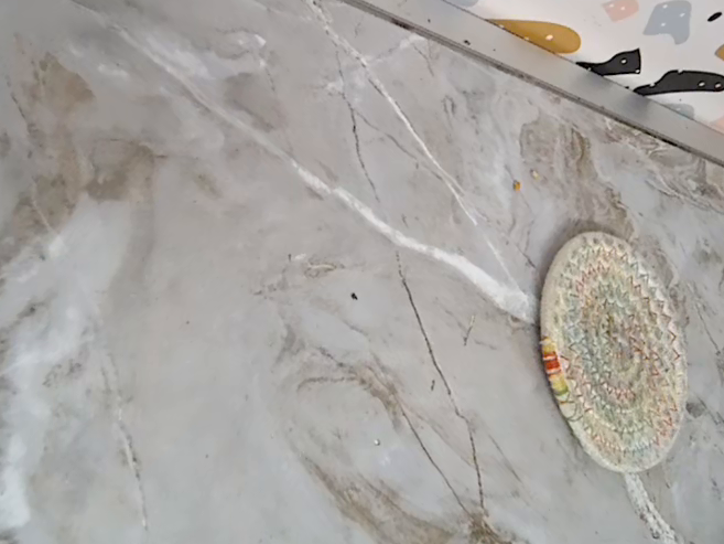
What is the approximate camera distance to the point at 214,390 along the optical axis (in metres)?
0.242

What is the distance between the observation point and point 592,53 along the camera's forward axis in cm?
43.6

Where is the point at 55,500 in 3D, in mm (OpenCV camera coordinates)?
(-88, 61, 207)

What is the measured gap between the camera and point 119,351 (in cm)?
22.6

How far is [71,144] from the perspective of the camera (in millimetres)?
231

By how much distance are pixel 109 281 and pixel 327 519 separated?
0.106m

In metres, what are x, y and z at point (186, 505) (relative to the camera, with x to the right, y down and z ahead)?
(-0.055, 0.068, 0.229)

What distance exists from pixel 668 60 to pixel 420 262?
23.5 cm

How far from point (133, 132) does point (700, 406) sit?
321 millimetres

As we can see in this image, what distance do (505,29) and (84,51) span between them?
24.8 cm

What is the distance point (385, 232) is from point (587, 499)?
0.148 m

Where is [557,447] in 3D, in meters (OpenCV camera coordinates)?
(0.085, 0.073, 0.334)

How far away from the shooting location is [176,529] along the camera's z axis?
0.226 metres

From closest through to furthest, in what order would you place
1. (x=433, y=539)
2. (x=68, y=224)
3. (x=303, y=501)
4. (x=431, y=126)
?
(x=68, y=224) → (x=303, y=501) → (x=433, y=539) → (x=431, y=126)

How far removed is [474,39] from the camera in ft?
1.259

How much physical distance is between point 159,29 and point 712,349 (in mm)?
335

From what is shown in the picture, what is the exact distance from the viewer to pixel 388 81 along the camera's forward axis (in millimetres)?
320

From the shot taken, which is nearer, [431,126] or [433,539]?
[433,539]

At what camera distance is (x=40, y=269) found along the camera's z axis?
21.7 centimetres

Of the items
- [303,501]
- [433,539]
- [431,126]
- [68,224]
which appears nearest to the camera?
[68,224]

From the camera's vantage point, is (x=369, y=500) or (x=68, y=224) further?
(x=369, y=500)

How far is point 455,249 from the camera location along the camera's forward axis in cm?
32.3
